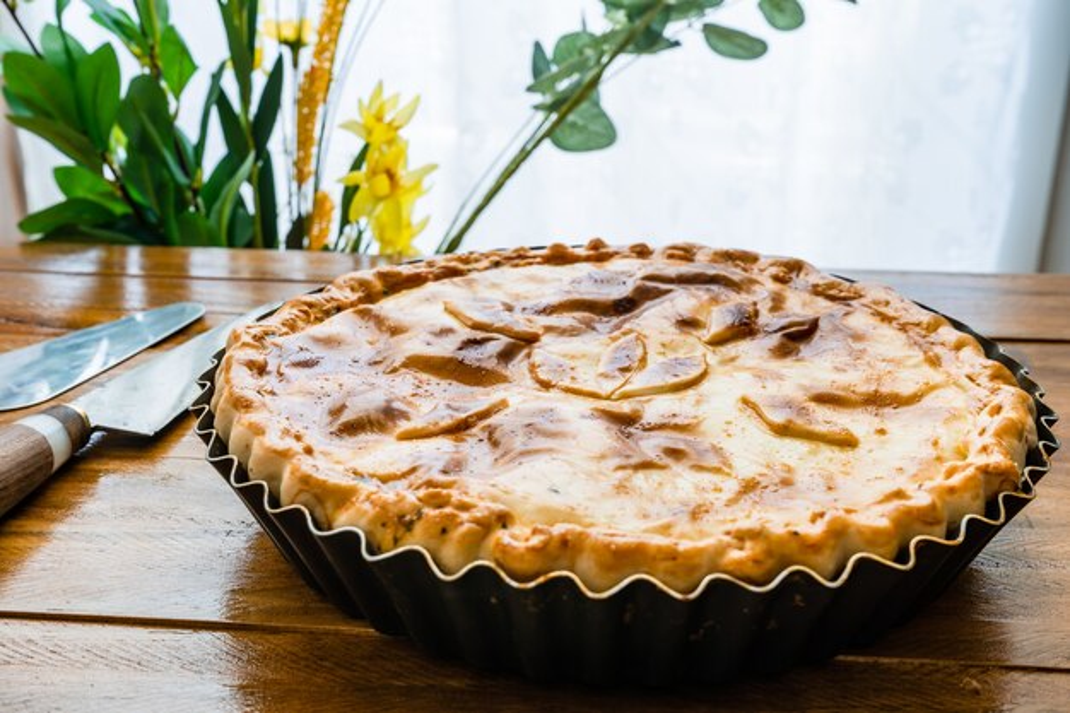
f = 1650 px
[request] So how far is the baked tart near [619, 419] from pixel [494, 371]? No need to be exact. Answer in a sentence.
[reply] I get 2 inches.
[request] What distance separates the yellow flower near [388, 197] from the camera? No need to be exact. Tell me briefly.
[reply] 35 inches, roughly.
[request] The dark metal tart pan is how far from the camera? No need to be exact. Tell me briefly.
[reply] 19 inches, roughly.
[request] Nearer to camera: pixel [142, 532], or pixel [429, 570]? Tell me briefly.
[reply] Pixel [429, 570], by the look of it.
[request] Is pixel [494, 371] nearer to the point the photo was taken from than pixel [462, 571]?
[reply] no
